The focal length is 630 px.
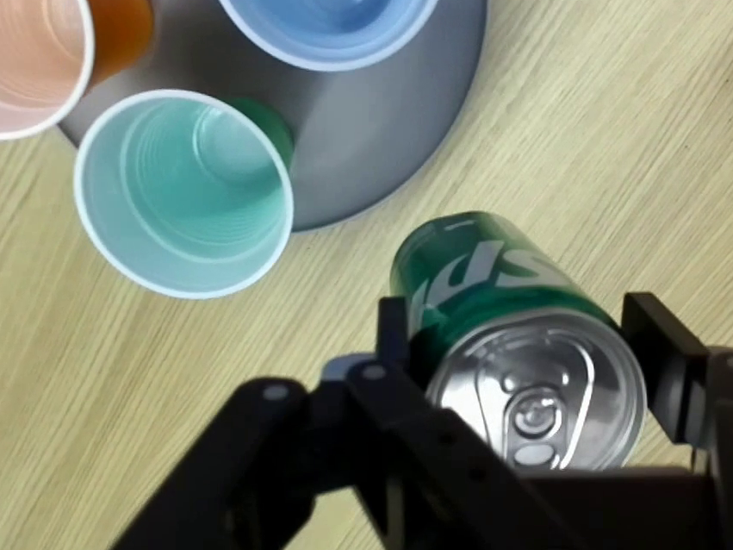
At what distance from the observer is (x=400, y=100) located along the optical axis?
371 millimetres

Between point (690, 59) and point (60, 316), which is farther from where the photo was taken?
point (60, 316)

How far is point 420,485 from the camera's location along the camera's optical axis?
90 millimetres

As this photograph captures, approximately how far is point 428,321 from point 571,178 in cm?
26.2

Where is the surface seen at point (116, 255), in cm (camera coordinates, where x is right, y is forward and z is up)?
(-10.9, 28.3, 0.9)

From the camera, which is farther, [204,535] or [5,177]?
[5,177]

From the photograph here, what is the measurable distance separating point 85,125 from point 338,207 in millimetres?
157

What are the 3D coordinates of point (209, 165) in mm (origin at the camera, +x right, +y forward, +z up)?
(-89, 364, 62)

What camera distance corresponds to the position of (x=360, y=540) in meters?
0.50

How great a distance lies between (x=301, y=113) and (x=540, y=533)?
1.099 feet

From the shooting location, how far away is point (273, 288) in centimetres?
42.6

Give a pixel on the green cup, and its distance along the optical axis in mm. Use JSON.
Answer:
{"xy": [185, 191], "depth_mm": 336}

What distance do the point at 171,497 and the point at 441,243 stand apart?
0.414 feet

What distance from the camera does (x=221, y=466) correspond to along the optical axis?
0.10 m

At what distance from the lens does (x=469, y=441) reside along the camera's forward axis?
3.76 inches

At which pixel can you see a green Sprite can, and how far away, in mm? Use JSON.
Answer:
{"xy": [487, 282], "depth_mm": 162}

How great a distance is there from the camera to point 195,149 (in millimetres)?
354

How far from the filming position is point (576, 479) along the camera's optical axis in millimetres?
96

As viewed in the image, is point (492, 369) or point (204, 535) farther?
point (492, 369)
